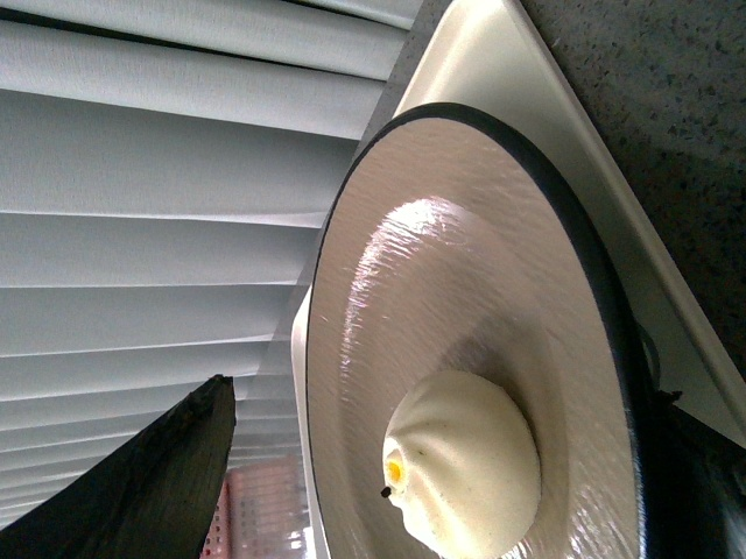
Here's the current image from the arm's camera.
aim check on the plate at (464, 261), tolerance 0.04 m
Answer yes or no.
Yes.
From the tips of the fingers, how far forward along the approach axis is the plate? Reply in plain English.
The along-axis distance from the fingertips to the plate works out to 0.077 m.
